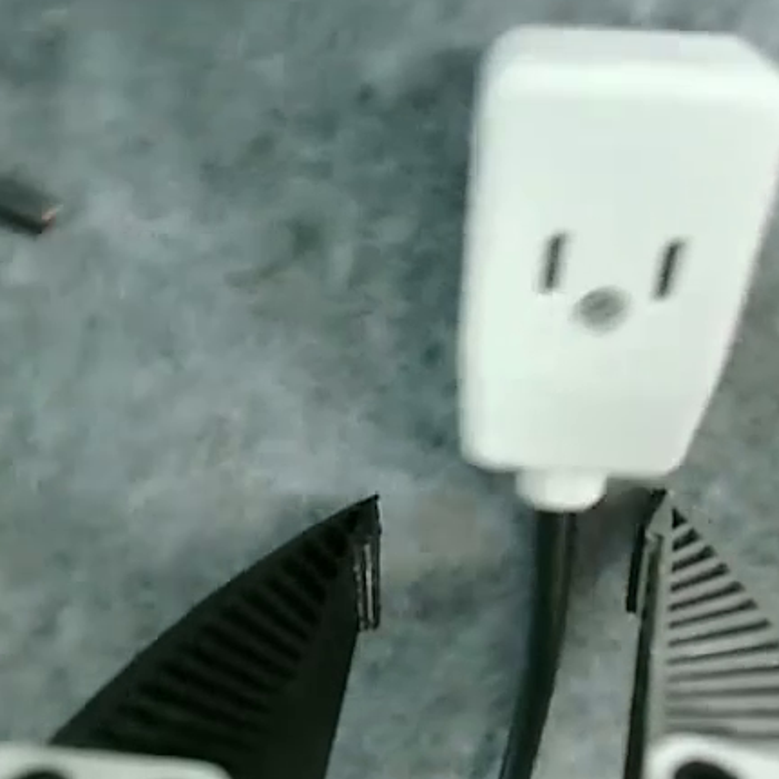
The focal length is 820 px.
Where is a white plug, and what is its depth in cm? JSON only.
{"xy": [633, 149], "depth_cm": 7.8}
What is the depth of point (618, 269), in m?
0.085
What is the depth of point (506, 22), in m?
0.096
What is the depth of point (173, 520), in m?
0.127
